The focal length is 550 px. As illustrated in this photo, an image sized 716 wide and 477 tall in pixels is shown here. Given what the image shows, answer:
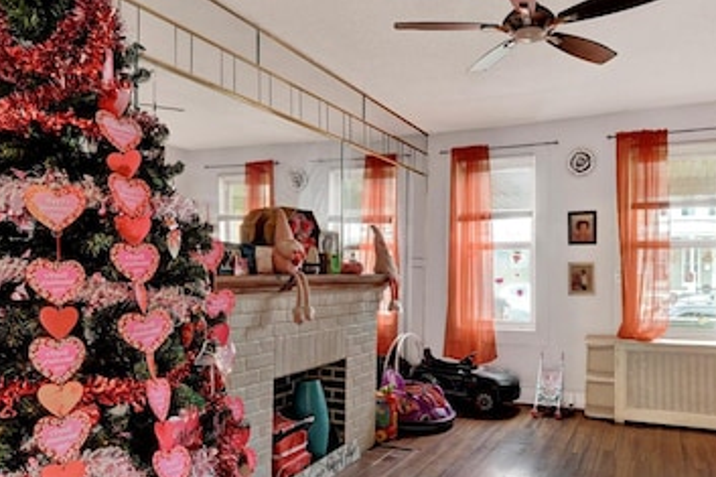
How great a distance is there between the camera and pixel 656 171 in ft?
14.6

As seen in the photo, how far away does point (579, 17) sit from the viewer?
2395 mm

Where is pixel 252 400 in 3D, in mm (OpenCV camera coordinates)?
(-517, 839, 2875)

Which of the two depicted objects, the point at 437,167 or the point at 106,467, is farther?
the point at 437,167

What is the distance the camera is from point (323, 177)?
6.24 m

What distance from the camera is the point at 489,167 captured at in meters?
5.33

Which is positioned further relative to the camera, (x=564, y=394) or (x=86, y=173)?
(x=564, y=394)

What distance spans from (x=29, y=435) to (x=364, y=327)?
300cm

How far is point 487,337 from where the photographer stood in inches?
203

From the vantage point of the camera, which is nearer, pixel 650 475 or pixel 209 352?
pixel 209 352

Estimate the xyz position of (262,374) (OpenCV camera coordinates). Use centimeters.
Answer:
(-48, 72, 296)

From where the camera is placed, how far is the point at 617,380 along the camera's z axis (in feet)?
14.3

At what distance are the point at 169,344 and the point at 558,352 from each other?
14.5ft

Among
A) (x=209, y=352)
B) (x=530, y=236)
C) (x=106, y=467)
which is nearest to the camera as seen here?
(x=106, y=467)

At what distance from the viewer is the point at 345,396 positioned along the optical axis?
373 centimetres

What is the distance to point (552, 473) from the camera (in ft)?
10.6

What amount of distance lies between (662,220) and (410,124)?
97.6 inches

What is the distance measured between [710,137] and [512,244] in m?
1.97

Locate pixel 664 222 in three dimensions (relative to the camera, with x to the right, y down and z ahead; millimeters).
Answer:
(2634, -139, 4374)

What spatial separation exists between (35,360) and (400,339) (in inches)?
162

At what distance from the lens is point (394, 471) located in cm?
340

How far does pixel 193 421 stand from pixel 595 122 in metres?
4.68

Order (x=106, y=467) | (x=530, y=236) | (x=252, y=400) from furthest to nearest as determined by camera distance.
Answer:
(x=530, y=236) > (x=252, y=400) > (x=106, y=467)
